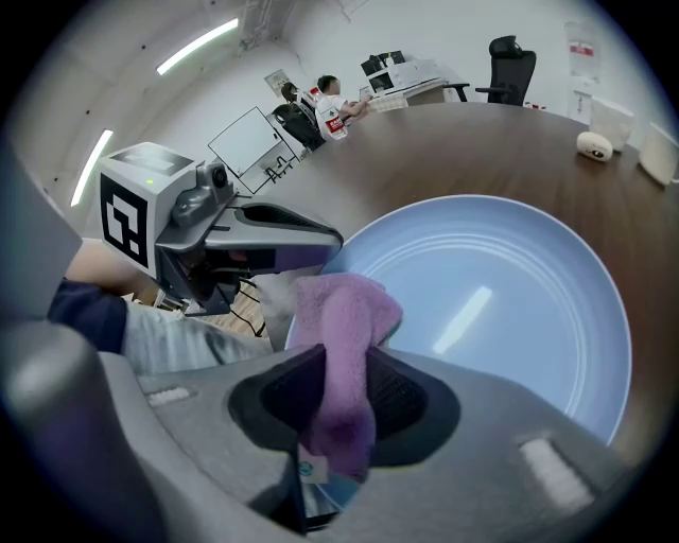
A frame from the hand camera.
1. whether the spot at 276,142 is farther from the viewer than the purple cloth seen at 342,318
yes
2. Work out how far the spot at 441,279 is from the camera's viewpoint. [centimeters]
around 12 cm
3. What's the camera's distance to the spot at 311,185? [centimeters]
around 40 cm
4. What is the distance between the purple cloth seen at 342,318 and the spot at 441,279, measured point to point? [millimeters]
around 90 mm
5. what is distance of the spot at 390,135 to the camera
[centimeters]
around 36 cm
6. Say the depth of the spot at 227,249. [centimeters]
around 10 cm
